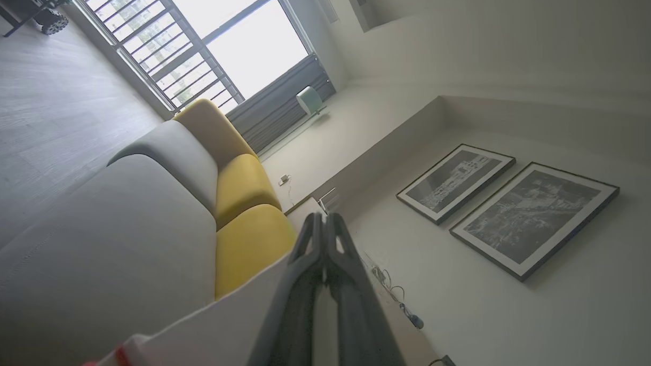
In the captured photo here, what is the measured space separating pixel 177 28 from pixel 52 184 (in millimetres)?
2828

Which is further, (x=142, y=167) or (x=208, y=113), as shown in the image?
(x=208, y=113)

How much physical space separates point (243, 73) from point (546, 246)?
12.019 ft

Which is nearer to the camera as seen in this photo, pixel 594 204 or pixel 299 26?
pixel 594 204

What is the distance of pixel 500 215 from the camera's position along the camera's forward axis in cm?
128.1

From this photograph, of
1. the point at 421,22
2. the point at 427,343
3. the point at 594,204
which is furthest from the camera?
the point at 421,22

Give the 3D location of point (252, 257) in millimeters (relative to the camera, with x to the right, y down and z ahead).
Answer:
(-327, 335, 1142)

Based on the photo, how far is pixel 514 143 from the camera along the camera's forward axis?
1631 millimetres

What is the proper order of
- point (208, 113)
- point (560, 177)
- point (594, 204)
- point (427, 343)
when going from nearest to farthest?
point (427, 343) → point (594, 204) → point (560, 177) → point (208, 113)

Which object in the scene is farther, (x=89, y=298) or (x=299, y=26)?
(x=299, y=26)

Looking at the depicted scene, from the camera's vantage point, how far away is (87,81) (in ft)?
6.77

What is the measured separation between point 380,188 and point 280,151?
1525mm

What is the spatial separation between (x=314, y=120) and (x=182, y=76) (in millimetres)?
1769

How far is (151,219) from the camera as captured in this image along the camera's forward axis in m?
0.90

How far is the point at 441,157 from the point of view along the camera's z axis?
6.299ft

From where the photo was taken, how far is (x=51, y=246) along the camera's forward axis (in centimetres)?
53.4

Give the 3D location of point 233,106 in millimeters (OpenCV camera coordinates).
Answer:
(-1270, -1049, 3628)

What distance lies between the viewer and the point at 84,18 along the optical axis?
8.773 feet

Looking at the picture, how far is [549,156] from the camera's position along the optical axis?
1408mm

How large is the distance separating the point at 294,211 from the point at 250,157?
0.93m

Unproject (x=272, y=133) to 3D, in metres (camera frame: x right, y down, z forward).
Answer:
(-0.743, -0.689, 3.681)

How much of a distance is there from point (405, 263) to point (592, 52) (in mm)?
1252

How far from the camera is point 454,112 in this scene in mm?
2052
